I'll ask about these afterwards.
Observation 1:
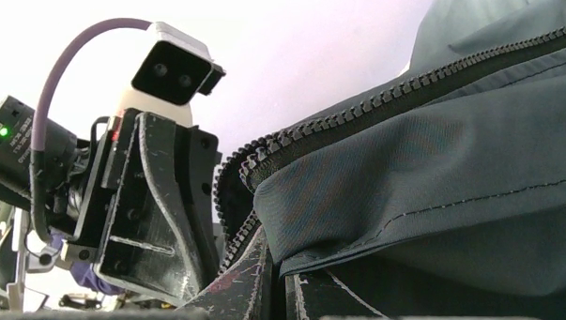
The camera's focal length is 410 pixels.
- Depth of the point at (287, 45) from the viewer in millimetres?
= 621
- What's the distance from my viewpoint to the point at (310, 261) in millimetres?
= 101
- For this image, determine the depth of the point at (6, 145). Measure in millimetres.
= 266
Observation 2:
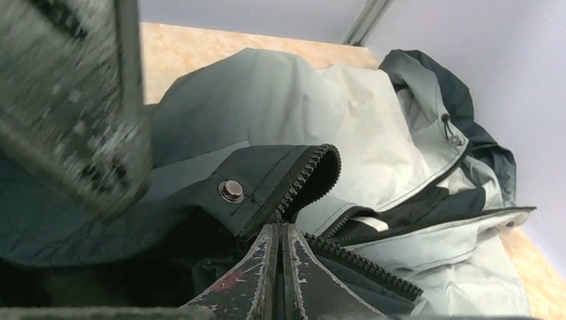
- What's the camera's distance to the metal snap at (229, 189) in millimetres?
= 159
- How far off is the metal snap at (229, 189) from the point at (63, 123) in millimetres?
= 76
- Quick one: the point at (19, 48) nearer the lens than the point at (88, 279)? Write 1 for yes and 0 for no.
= 1
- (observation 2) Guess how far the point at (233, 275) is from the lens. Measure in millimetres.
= 93
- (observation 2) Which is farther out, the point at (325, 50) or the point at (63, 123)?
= point at (325, 50)
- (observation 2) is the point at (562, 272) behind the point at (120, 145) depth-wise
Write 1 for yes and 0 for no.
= 1
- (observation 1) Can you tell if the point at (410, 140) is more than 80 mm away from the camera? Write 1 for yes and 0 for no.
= 1
